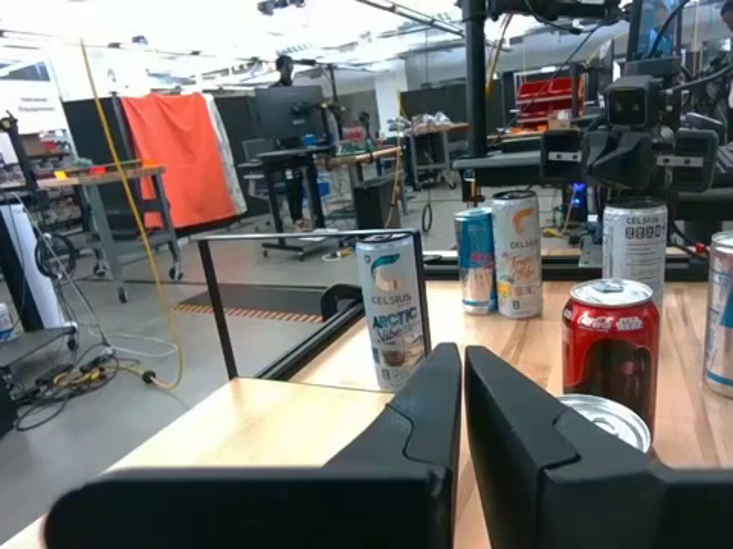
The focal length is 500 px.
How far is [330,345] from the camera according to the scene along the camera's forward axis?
2.043 ft

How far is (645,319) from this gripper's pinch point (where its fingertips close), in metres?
0.253

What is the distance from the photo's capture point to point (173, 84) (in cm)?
553.1

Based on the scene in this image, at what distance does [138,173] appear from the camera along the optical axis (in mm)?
4345

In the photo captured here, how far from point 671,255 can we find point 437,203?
4.775 meters

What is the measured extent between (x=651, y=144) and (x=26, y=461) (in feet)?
8.215

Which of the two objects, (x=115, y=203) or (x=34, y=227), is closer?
(x=34, y=227)

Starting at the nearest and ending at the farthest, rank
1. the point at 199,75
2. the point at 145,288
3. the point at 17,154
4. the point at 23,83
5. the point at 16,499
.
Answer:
1. the point at 16,499
2. the point at 17,154
3. the point at 145,288
4. the point at 23,83
5. the point at 199,75

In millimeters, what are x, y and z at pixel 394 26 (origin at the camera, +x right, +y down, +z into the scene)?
(305, -2580, 5143)

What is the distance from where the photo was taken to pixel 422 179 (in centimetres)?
567.0

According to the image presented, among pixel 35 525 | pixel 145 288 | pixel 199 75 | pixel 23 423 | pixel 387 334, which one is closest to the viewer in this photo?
pixel 35 525

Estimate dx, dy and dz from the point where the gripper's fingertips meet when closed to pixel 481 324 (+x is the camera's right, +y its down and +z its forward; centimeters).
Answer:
(12.4, 4.2, 50.3)

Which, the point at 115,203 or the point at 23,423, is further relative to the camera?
the point at 115,203

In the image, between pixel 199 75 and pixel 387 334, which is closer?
pixel 387 334

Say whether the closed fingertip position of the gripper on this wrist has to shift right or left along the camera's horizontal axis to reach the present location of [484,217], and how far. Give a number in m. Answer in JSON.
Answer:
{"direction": "right", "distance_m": 0.126}

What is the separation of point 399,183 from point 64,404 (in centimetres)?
356.4

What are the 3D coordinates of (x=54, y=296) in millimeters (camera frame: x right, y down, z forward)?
(-1972, 142, 3340)

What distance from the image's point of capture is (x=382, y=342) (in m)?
0.467

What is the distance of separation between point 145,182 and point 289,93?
1.577 meters

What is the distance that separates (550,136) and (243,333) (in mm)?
2758

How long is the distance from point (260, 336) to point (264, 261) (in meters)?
1.748

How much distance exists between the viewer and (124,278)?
4.672 m

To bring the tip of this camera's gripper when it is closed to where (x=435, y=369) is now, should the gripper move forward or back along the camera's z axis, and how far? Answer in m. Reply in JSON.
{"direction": "back", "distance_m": 0.018}

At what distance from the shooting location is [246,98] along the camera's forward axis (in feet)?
18.744

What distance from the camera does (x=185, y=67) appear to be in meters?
5.456

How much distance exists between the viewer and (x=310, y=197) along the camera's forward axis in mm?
4904

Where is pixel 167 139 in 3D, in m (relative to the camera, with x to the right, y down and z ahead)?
(-2.029, -1.390, 5.314)
